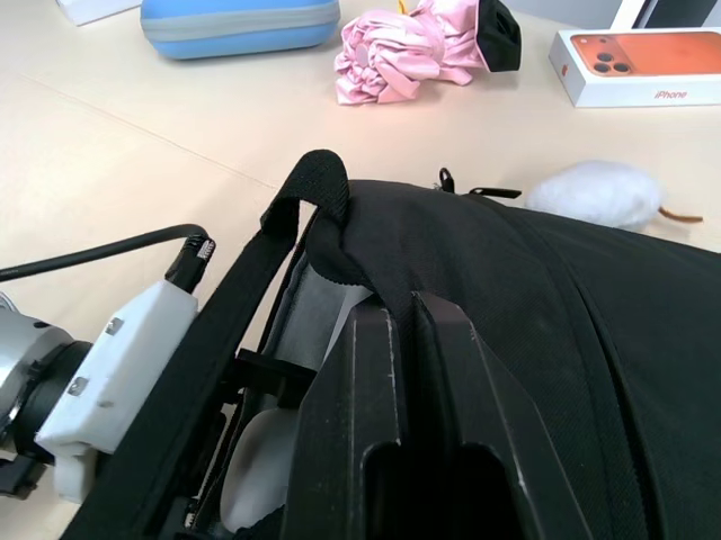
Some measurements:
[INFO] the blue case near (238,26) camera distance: 0.426 m
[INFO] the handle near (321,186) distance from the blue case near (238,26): 0.378 m
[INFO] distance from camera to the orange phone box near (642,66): 0.404 m
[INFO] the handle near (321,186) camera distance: 0.131 m
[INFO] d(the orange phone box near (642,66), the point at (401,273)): 0.433 m
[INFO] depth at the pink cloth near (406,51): 0.385 m
